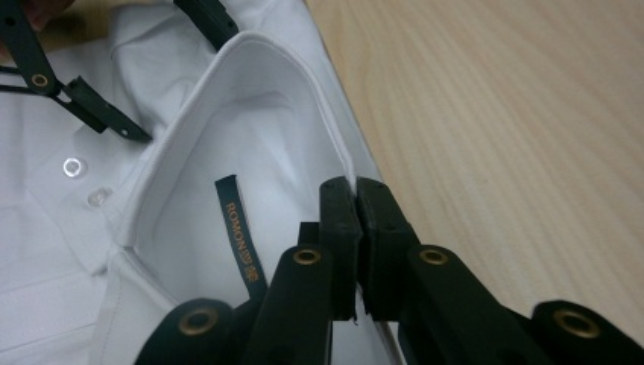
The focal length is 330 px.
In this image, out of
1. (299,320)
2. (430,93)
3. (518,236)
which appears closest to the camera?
(299,320)

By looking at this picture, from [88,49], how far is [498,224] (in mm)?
270

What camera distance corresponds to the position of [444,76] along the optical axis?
19.0 cm

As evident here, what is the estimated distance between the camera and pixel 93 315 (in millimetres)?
157

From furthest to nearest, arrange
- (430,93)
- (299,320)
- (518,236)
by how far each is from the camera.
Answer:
(430,93) → (518,236) → (299,320)

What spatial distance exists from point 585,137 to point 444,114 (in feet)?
0.235

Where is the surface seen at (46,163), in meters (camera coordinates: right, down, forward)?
(-0.156, -0.011, 0.186)

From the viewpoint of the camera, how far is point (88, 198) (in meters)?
0.178

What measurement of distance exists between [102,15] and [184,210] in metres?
0.166

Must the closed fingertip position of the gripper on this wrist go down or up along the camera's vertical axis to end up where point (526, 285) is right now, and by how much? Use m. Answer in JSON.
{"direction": "down", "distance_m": 0.039}

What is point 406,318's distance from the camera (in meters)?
0.074

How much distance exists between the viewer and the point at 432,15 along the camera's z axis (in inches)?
8.17

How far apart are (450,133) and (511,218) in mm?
52

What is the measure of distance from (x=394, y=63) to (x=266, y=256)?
0.436 feet

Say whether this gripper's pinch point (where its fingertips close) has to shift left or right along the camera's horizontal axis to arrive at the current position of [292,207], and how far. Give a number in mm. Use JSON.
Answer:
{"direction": "left", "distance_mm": 23}

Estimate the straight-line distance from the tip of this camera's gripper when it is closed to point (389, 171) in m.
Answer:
0.065

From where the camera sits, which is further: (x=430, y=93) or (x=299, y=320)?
(x=430, y=93)

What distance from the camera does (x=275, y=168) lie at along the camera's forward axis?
172 millimetres

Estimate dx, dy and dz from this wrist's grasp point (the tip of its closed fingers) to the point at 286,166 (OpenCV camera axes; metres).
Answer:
(-0.027, -0.015, 0.058)

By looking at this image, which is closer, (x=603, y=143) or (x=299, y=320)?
(x=299, y=320)

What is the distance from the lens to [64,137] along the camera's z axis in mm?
192

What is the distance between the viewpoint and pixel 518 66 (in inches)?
7.43

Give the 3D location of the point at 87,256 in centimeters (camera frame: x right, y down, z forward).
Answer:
(-12.0, 3.8, 16.7)

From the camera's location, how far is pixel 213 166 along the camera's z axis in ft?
0.571

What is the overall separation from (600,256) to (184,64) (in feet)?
0.801

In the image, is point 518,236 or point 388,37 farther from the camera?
point 388,37

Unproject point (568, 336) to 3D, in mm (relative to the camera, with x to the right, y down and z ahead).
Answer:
(39, 25, 52)
